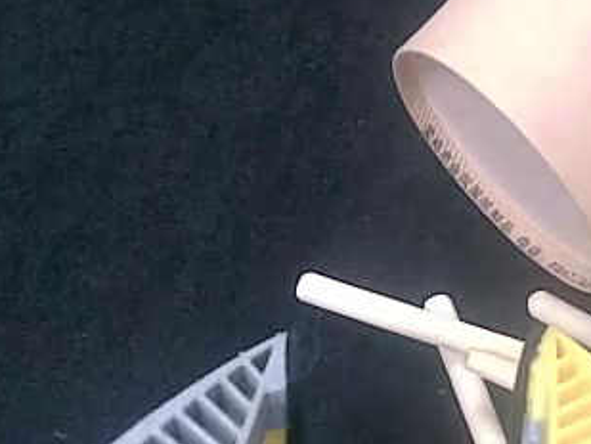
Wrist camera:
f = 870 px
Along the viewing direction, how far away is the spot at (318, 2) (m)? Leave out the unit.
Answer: 0.192
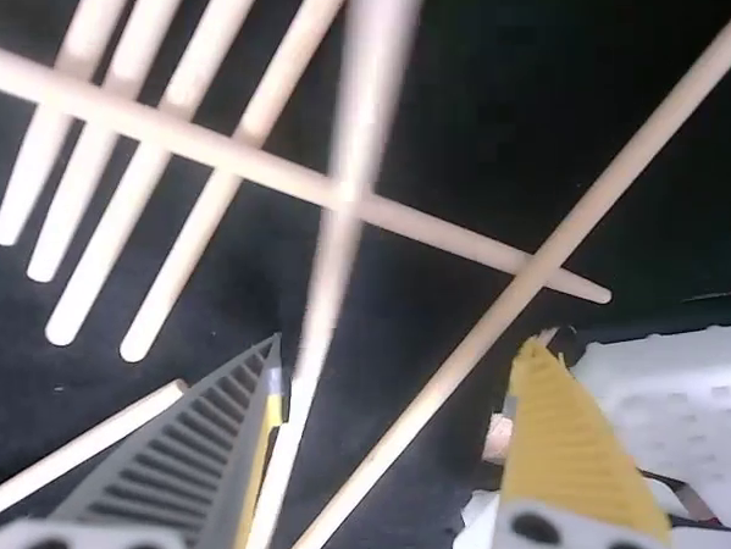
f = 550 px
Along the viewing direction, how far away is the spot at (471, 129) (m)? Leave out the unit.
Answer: 0.117
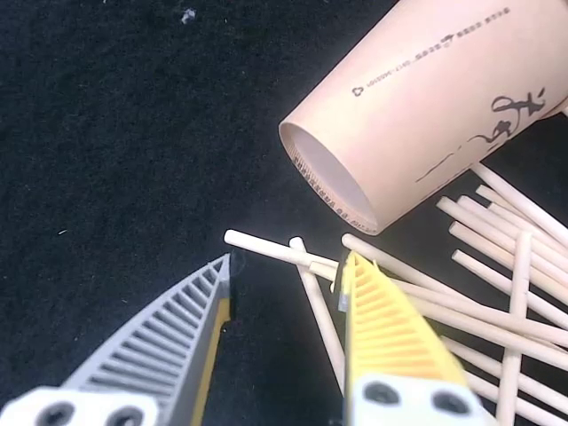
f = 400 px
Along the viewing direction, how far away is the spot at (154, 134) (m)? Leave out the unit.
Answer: 0.186
